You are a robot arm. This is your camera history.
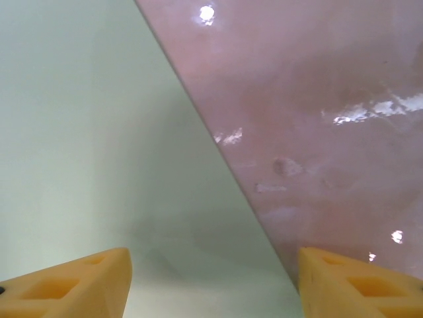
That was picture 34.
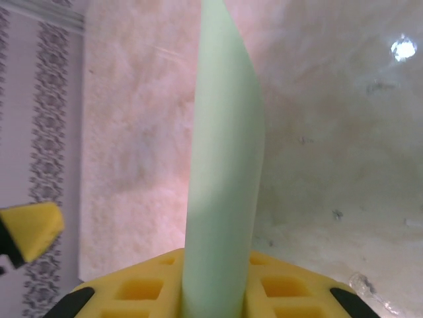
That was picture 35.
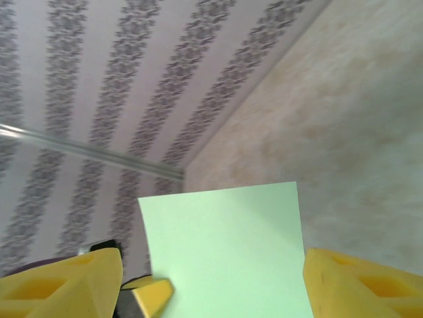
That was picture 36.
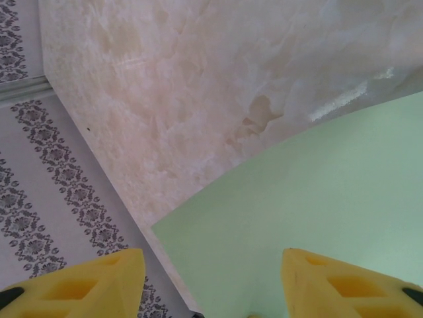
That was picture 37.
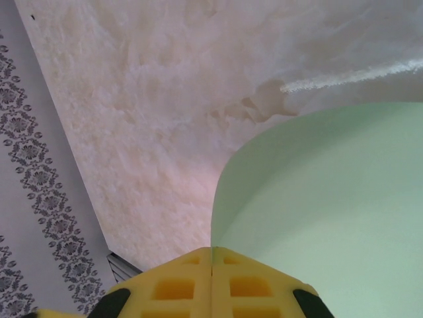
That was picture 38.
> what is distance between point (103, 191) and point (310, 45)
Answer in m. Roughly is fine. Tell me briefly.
Straight-line distance, point (103, 191) to point (310, 45): 0.46 metres.
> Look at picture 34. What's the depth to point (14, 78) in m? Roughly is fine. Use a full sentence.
Relative to the camera, point (14, 78) sits at a depth of 0.11 metres.
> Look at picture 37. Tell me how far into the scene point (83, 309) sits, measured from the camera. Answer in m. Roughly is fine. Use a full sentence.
Seen from the camera, point (83, 309) lies at a depth of 0.06 metres.
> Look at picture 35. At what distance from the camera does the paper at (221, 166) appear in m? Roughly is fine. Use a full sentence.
The paper at (221, 166) has a depth from the camera of 0.06 metres.
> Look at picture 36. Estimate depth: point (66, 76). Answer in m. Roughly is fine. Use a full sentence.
The camera is separated from point (66, 76) by 0.69 metres.
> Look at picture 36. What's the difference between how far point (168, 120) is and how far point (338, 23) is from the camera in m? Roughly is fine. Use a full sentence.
The additional distance from the camera to point (168, 120), beyond point (338, 23), is 0.35 metres.
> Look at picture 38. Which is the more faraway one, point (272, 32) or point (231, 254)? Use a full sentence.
When point (272, 32) and point (231, 254) are compared by camera distance, the farther is point (272, 32).
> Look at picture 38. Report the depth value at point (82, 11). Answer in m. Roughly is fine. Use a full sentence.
The distance between the lens and point (82, 11) is 0.32 metres.
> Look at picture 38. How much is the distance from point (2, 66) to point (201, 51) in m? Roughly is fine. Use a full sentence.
Point (2, 66) and point (201, 51) sit about 0.51 metres from each other.
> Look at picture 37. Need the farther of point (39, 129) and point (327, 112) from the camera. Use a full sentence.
Out of point (39, 129) and point (327, 112), the one further from the camera is point (39, 129).
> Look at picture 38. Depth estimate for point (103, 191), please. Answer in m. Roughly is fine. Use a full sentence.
The picture puts point (103, 191) at a depth of 0.50 metres.
